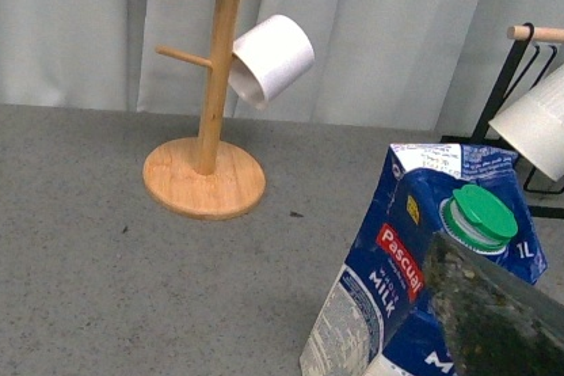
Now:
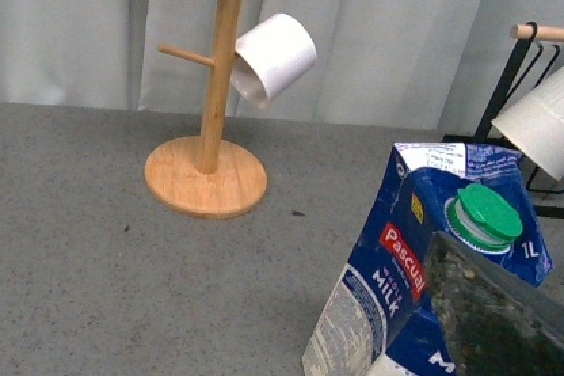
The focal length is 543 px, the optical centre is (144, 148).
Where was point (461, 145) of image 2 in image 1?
[457, 146]
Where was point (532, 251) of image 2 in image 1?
[527, 252]
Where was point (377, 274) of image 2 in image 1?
[374, 275]
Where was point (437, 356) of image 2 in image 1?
[433, 356]
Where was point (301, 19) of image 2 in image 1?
[299, 21]
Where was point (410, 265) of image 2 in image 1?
[406, 265]
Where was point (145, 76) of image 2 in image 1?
[144, 78]
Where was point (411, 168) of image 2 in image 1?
[407, 169]
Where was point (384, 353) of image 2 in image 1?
[380, 354]
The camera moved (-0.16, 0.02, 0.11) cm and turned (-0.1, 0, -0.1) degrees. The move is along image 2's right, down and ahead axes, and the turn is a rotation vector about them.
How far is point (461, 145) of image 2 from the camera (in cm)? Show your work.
Same point in image 1: (457, 146)
Lens distortion: small
With the camera's turn undone = (457, 146) rotated by (0.1, 0, 0.1) degrees = (457, 146)
Shift in x = 457 - 461 = -4 px, too small to triangulate
Depth by eye ≈ 28.0 cm
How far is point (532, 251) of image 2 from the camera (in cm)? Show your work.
Same point in image 1: (527, 252)
Lens distortion: small
With the camera's turn undone = (527, 252) rotated by (0.1, 0, 0.1) degrees = (527, 252)
Shift in x = 527 - 532 = -5 px, too small to triangulate
Depth by eye ≈ 24.5 cm
